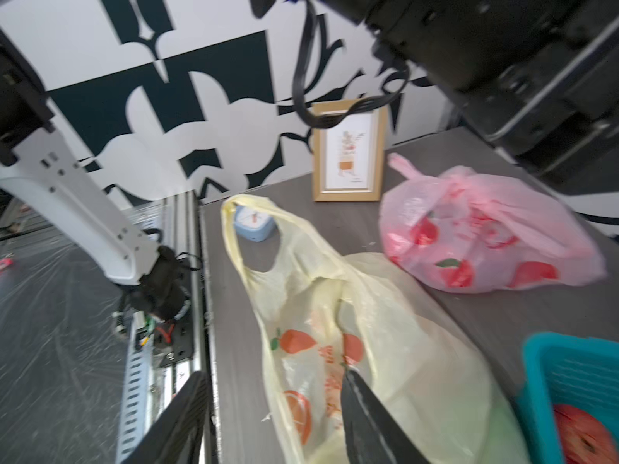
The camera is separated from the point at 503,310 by 440 millimetres.
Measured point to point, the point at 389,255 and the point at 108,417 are 516 millimetres apart.
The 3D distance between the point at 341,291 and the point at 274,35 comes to 467 millimetres.
